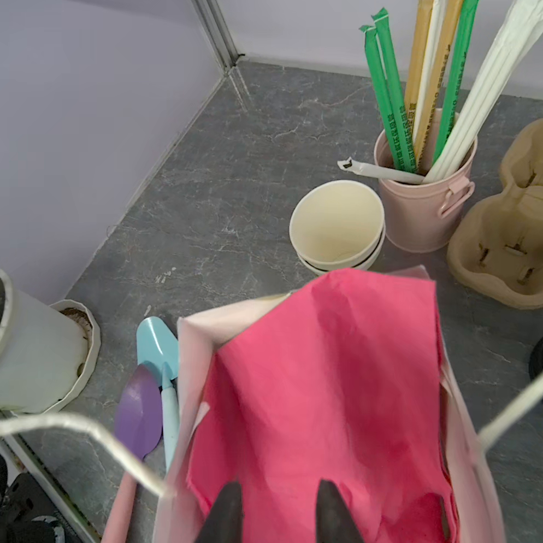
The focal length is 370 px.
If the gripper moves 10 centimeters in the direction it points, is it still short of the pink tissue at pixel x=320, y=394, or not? No
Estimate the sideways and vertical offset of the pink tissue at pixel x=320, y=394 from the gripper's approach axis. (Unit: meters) Move 0.022 meters to the right and 0.026 meters down.
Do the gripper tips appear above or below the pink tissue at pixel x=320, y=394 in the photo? In the photo, the gripper tips are below the pink tissue at pixel x=320, y=394.
